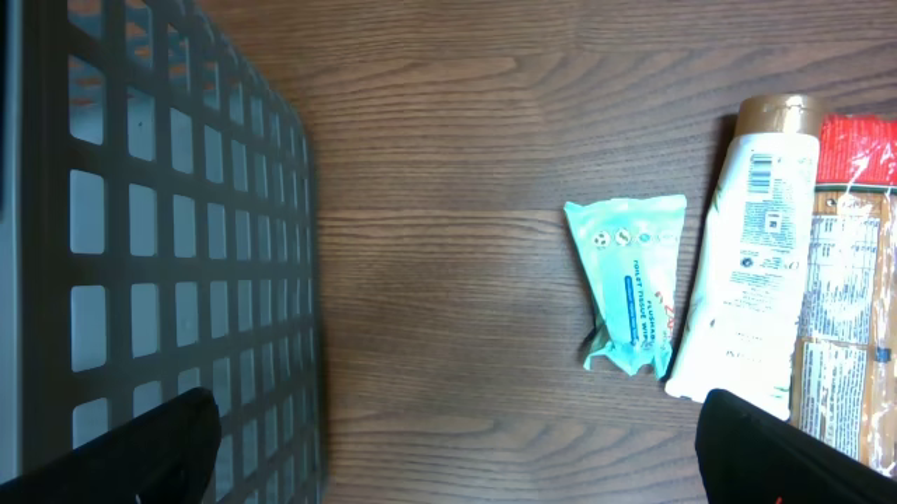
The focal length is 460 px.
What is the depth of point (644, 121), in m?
0.343
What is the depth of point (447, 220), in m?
0.363
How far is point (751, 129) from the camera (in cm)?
29.9
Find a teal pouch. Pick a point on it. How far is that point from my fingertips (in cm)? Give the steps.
Where the fingertips would meet: at (445, 414), depth ≈ 9.5 cm
Teal pouch: at (627, 230), depth ≈ 32.0 cm
Forward = object depth - fingertip depth = 32.0 - 9.5 = 22.5 cm
Right of the fingertips ≈ 12.5 cm
Down from the fingertips ≈ -5.0 cm
Straight-line distance = sqrt(forward^2 + right^2 + down^2) = sqrt(22.5^2 + 12.5^2 + (-5.0)^2) = 26.2 cm
